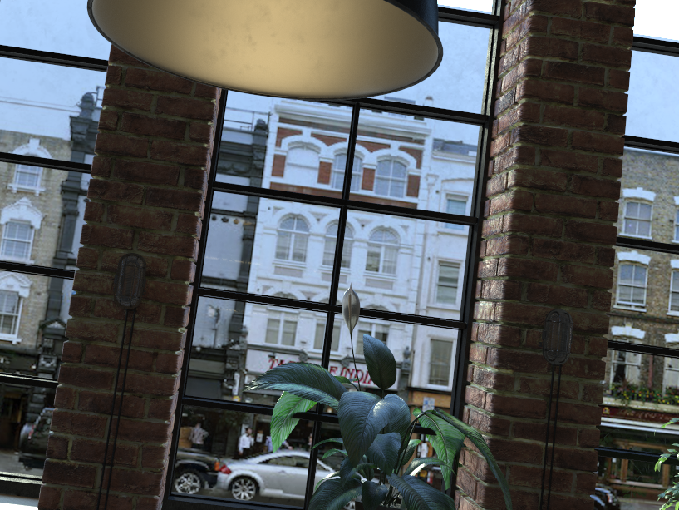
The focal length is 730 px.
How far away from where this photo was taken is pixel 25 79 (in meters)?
2.26

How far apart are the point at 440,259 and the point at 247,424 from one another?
82cm

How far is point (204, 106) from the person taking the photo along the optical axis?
2.06 metres

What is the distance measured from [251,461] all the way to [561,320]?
1021mm

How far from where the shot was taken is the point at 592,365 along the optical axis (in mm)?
2175

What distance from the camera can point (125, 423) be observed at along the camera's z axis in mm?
1969

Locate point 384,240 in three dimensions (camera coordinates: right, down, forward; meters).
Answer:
(0.14, -0.05, 2.41)

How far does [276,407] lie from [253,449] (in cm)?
18

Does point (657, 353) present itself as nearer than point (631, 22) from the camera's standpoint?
No

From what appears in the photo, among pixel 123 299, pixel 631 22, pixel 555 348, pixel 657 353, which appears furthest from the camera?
pixel 657 353

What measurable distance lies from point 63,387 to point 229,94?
3.45 feet

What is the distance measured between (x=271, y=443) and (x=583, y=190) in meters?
1.21

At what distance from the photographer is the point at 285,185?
2.37m

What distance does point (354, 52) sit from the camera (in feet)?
4.29

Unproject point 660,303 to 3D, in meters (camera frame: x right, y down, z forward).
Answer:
(1.05, 0.16, 2.53)

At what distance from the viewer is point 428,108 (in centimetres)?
242

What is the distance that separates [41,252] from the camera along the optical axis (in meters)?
2.24

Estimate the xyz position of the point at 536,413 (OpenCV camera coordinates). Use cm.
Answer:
(55, 44, 214)

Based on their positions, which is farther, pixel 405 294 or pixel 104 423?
pixel 405 294

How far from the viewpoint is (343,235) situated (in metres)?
2.36

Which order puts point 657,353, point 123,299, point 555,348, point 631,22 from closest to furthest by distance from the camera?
point 123,299
point 555,348
point 631,22
point 657,353

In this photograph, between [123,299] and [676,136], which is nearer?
[123,299]

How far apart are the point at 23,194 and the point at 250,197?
0.72 metres
